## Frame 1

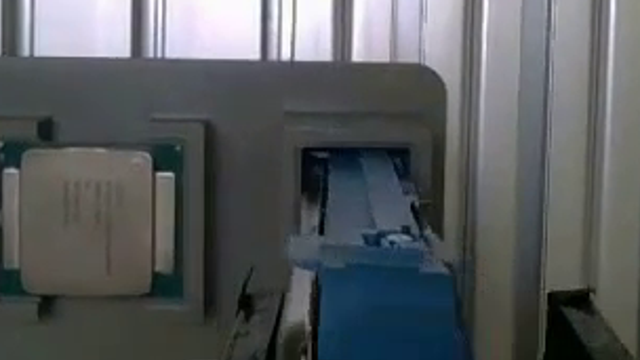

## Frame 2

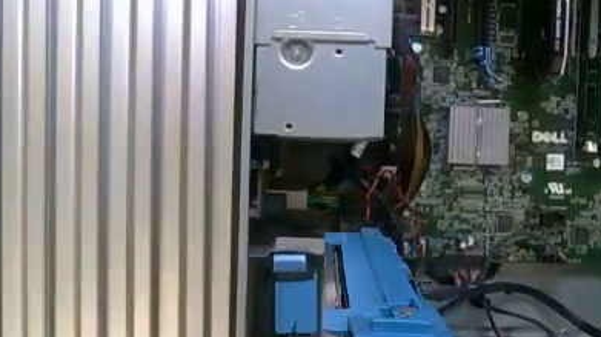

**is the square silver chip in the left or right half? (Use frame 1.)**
Left

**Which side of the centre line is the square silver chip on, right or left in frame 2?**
Right

